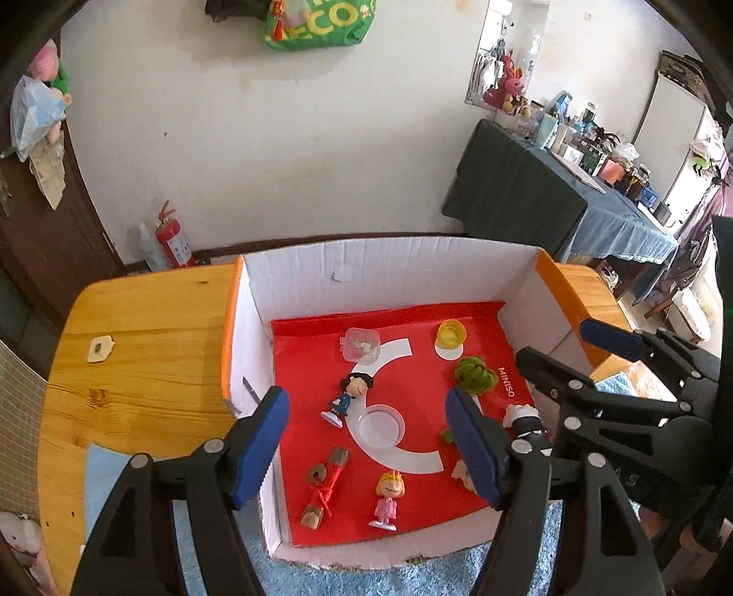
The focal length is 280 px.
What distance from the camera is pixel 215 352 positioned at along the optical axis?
268 millimetres

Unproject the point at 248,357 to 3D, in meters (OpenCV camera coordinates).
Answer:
(-0.082, 0.029, 0.183)

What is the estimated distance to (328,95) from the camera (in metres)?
0.802

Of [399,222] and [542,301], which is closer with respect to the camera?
[542,301]

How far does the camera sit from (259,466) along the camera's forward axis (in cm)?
8.0

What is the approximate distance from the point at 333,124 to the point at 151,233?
0.995 m

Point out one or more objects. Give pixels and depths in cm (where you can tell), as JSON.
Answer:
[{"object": "pink dress", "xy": [386, 504], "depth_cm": 18.6}, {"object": "little pale tag", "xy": [99, 349]}, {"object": "clear round lid", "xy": [382, 428]}, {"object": "blue dress", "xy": [347, 399], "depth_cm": 24.0}]

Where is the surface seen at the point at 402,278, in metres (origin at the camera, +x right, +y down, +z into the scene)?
(0.033, -0.035, 0.254)

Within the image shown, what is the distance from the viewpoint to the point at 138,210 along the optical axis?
94.4cm

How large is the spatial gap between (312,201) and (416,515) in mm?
1251

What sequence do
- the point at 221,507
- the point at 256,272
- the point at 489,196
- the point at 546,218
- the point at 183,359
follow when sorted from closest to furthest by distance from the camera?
the point at 221,507
the point at 256,272
the point at 183,359
the point at 546,218
the point at 489,196

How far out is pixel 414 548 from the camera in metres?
0.155

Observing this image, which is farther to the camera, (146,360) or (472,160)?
(472,160)

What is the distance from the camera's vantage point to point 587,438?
0.261 feet

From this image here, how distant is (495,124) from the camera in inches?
34.84

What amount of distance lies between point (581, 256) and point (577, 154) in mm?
488

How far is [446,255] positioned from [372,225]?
119.5cm

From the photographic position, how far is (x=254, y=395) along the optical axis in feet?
0.590
